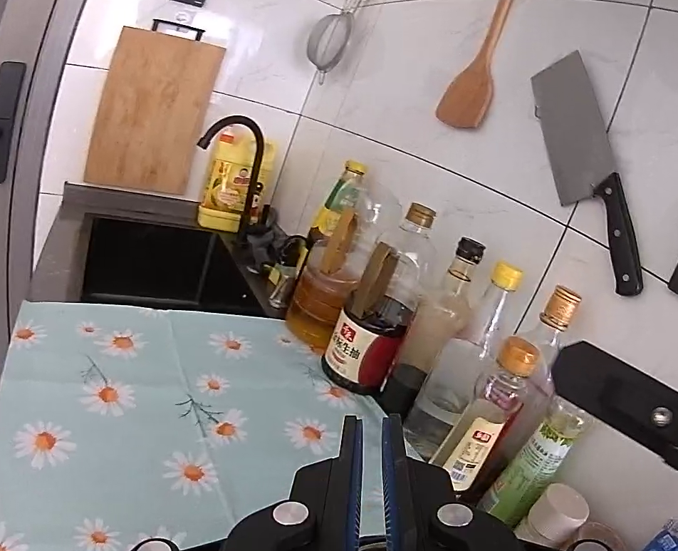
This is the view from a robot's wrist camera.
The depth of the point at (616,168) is 37.9 cm.
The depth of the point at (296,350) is 64.3 cm.
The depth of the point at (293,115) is 107.3 cm.
